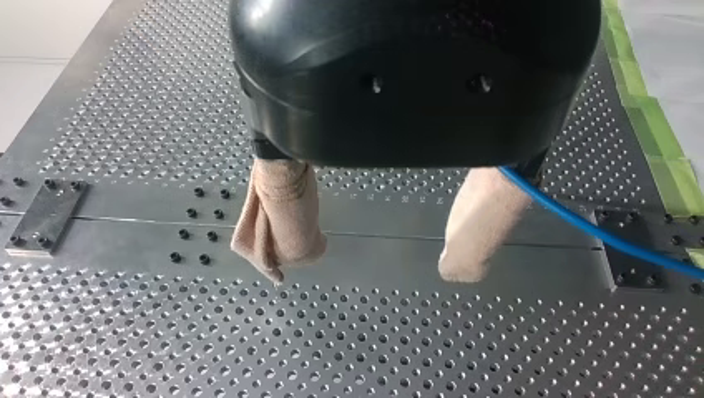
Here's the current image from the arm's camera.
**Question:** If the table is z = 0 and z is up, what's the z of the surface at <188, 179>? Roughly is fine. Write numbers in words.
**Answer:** zero centimetres

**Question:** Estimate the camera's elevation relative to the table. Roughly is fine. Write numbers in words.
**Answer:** forty-four centimetres

